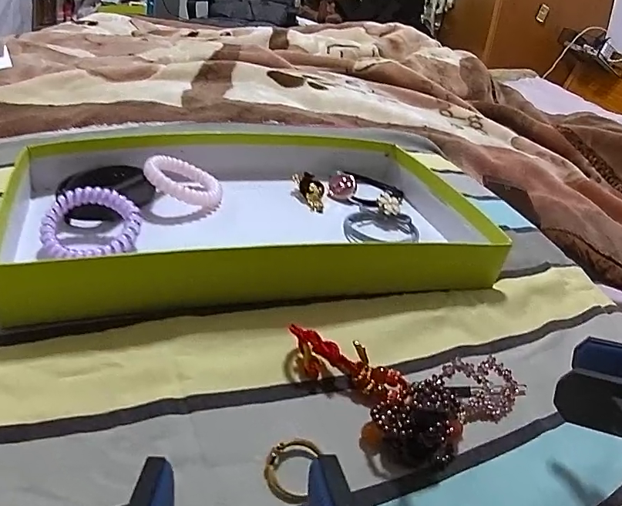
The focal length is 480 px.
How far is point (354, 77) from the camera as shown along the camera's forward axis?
44.14 inches

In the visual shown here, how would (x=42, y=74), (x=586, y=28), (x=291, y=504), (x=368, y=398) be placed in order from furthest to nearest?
(x=586, y=28) → (x=42, y=74) → (x=368, y=398) → (x=291, y=504)

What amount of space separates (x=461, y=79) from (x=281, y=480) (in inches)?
52.70

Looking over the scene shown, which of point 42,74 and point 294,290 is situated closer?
point 294,290

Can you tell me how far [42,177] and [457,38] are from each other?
2372 mm

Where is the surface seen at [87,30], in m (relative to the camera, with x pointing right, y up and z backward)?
(-0.616, 0.694, -1.187)

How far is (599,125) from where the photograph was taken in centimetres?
94.6

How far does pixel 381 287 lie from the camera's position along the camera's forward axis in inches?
9.65

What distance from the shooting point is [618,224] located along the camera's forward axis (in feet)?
2.231

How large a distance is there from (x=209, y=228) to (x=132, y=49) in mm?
918

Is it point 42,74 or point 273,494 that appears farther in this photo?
point 42,74

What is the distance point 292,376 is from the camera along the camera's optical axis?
187 mm

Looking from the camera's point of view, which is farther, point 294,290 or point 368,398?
point 294,290

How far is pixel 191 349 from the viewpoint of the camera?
0.186m

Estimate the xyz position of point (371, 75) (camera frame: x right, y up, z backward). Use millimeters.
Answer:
(158, 441, -1117)

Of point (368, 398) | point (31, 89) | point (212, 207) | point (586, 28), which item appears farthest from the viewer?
point (586, 28)

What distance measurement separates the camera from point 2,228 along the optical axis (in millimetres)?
194

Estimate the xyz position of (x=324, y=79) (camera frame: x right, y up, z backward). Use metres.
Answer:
(0.038, 0.382, -0.997)

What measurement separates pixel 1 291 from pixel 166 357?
7.6cm

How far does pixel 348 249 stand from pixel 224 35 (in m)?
1.278

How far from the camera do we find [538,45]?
174.5cm

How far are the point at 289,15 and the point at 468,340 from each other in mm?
2331

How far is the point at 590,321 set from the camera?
0.923 ft
